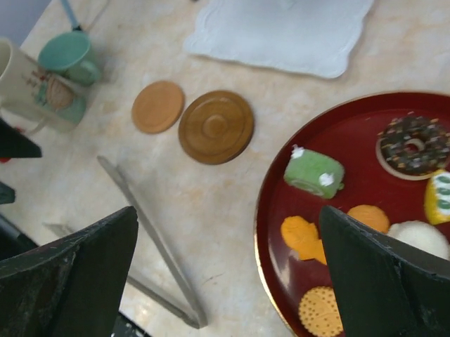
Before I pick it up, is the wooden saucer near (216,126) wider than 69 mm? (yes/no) Yes.
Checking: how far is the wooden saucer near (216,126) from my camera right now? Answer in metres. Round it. 0.42 m.
